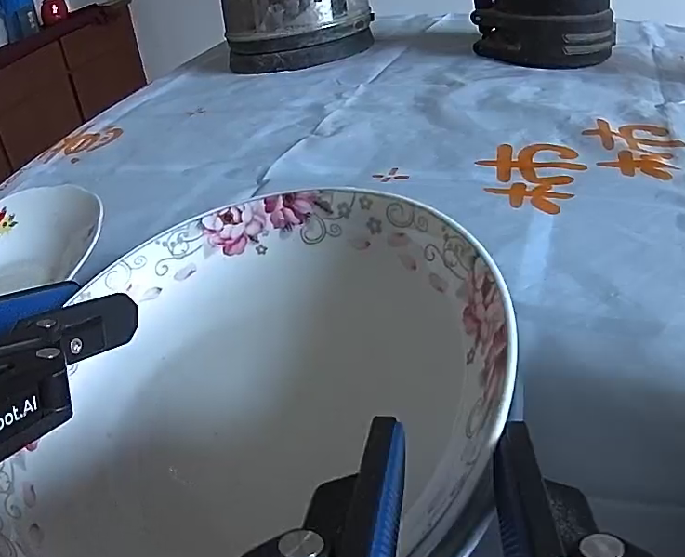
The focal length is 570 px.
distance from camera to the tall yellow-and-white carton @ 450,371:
tall yellow-and-white carton not visible
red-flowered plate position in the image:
8,233
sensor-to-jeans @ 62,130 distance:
no jeans visible
